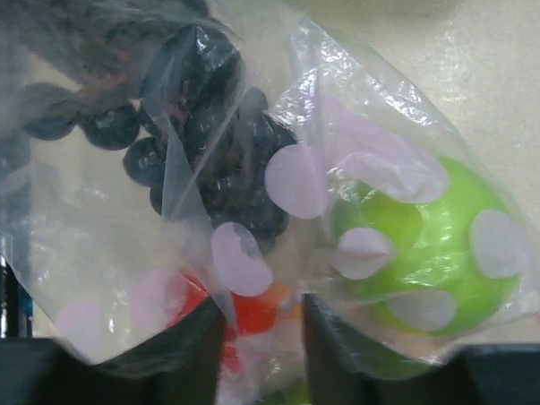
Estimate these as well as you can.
Operator: Give me the depth of the spot at (99,193).
Robot: About 238 mm.
Operator: Give me the depth of the green ball at (427,244).
Robot: About 143 mm.
Operator: Give me the depth of the spot at (487,153).
Robot: About 218 mm.
Operator: Give me the depth of the spot at (130,277).
Robot: About 230 mm.
Operator: Give me the depth of the spot at (250,176).
Robot: About 132 mm.
Operator: Give me the depth of the spot at (316,312).
Robot: About 116 mm.
Operator: Is the spot at (357,238) more distant from the camera than 300 mm?
Robot: nope
Operator: I need the actual distance from the spot at (487,153) to the green ball at (427,244), not the on-screen one.
Robot: The distance is about 108 mm.
